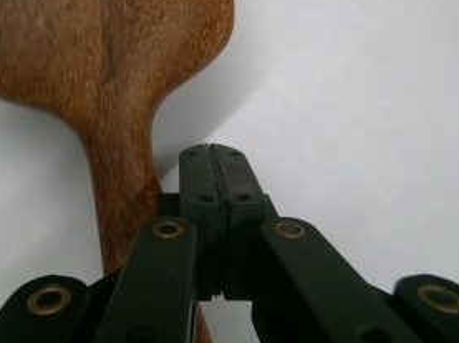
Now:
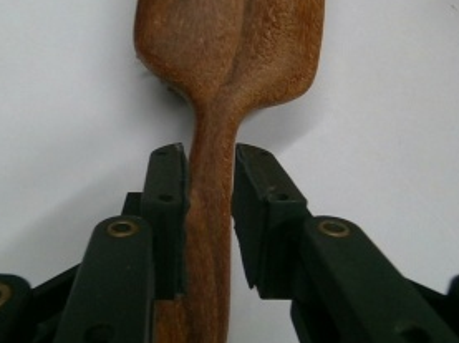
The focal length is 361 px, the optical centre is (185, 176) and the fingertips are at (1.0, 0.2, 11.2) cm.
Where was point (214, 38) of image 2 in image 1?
[60, 12]
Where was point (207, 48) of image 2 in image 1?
[56, 33]
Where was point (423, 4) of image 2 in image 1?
out of view
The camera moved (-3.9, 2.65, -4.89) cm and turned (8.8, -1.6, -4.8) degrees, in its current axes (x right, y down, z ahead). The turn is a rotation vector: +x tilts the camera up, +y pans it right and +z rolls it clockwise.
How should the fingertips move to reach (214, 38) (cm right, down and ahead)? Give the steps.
Match in image 1: (60, 12)
Lens distortion: small
Corrected for the turn = (60, 12) rotated by (-8.8, 1.6, 4.8) degrees = (89, 67)
Parallax in x = 89 - 214 = -125 px
Pixels from centre = 89 - 185 = -96 px
Depth = (focal length * move right - pixels from centre * move ahead) / parallax = (361 * (-3.9) - (-96) * (-4.89)) / (-125) = (-1407.9 - 469.44) / (-125) = -1877.34 / (-125) = 15.0 cm
Right of the camera = (x - centre x) * depth / focal length = (214 - 185) * 15.0 / 361 = 1.2 cm
Down from the camera = (y - centre y) * depth / focal length = (38 - 176) * 15.0 / 361 = -5.7 cm
From the fingertips = (right, down, depth) - fingertips = (1.2, -5.7, 15.0) - (1.0, 0.2, 11.2) = (0.2, -5.9, 3.8) cm
Is that point where the fingertips would close? no
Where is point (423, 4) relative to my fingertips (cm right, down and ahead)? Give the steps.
Match in image 1: out of view, so can't triangulate
Estimated depth ≈ 22.1 cm
Right of the camera ≈ 14.7 cm
Down from the camera ≈ -10.7 cm
From the fingertips = (right, down, depth) - fingertips = (14.7, -10.7, 22.1) - (1.0, 0.2, 11.2) = (13.7, -10.9, 10.9) cm
Is that point where the fingertips would close? no
